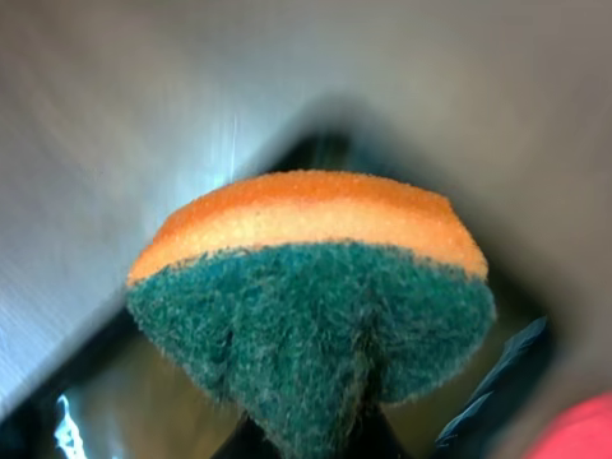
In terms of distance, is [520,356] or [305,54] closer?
[520,356]

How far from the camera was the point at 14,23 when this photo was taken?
0.33 metres

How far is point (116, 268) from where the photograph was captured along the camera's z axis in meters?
0.28

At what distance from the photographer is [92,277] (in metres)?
0.28

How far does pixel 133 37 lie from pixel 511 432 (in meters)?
0.39

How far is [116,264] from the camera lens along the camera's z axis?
11.03 inches

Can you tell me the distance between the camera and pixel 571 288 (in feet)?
0.92

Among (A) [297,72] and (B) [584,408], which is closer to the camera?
(B) [584,408]

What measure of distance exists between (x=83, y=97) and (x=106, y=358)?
0.19 metres

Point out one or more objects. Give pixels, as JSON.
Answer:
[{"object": "green-and-orange sponge", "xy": [310, 300]}]

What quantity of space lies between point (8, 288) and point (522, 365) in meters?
0.34

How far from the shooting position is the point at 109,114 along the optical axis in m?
0.31

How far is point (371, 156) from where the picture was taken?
0.30m

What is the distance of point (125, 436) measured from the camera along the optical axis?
0.823 feet

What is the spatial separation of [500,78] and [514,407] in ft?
0.80

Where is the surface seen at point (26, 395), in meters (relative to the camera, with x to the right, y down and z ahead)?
(-0.173, 0.103, 0.258)

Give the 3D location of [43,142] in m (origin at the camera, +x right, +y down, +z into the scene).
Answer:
(-0.190, -0.063, 0.304)
